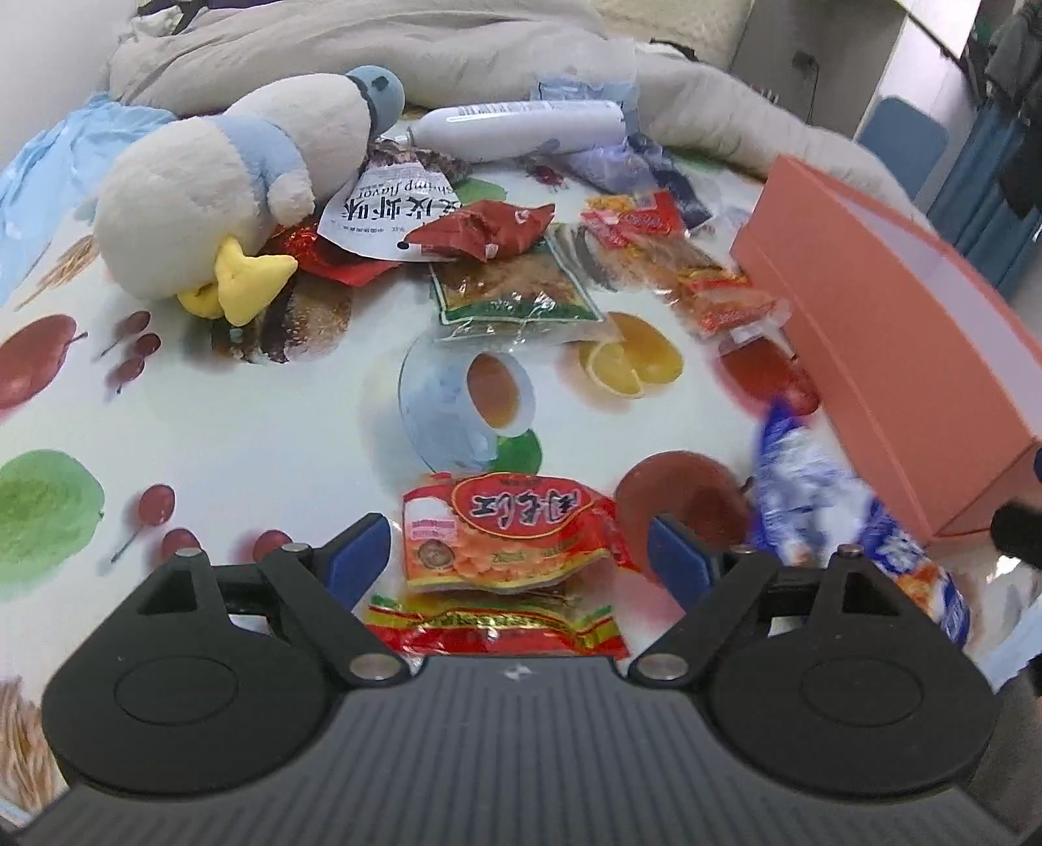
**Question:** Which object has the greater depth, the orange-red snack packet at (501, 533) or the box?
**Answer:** the box

